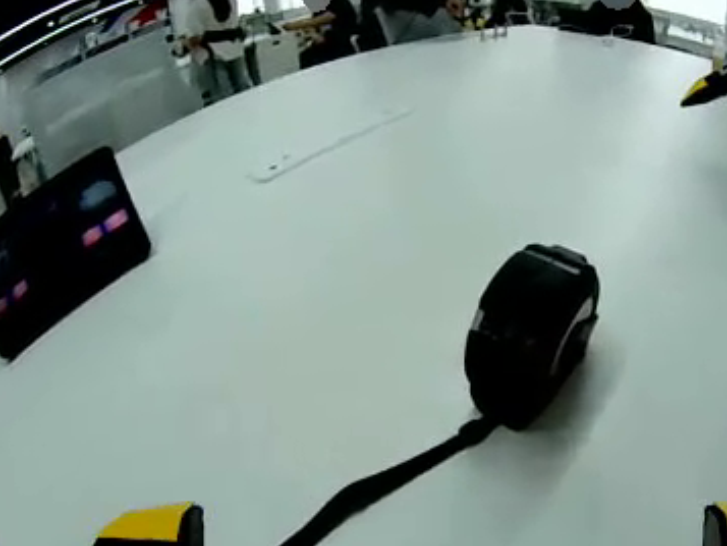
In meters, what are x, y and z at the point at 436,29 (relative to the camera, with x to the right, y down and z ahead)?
(0.222, -0.921, 1.428)

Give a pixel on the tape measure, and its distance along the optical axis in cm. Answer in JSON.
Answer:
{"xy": [534, 333], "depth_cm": 17.5}

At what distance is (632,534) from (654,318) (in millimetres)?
164

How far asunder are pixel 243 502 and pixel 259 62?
3.48 meters

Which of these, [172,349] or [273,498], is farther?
[172,349]

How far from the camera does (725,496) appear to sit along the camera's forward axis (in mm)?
145

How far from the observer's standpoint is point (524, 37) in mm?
1365

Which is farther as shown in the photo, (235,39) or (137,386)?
(235,39)

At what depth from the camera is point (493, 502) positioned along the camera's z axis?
0.18 meters

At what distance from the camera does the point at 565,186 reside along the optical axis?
416 mm

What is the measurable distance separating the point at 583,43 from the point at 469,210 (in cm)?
134.7

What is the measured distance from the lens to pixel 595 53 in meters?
1.10

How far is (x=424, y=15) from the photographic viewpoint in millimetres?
1371

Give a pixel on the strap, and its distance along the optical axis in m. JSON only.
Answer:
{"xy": [361, 492], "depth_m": 0.198}

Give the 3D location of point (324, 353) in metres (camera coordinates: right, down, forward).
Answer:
(-0.027, 0.053, 0.287)

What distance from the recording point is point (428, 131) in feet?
1.93

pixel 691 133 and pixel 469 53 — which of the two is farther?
pixel 469 53

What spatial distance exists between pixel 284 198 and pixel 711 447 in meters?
0.46

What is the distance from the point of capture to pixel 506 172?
455 millimetres
